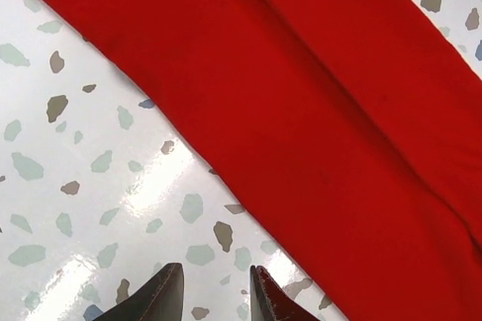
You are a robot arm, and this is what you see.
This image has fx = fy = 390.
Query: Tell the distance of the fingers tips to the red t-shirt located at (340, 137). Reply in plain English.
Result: The gap is 16.9 cm.
